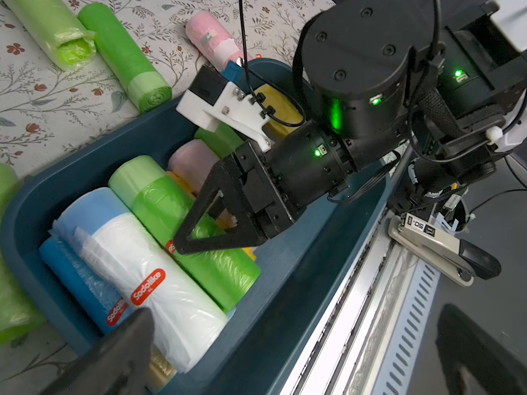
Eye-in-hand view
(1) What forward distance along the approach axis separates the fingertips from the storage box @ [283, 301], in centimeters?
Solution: 15.3 cm.
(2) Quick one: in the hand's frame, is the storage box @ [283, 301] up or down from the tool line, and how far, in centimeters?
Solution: Down by 18.7 cm.
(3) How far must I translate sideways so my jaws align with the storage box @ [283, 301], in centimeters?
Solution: Left by 1.1 cm.
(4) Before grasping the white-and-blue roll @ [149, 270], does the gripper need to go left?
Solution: Yes.
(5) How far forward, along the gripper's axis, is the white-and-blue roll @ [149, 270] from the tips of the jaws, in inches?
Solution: 3.6 in.
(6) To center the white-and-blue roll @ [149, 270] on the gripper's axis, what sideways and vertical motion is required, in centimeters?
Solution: Left by 10.6 cm / down by 7.8 cm.
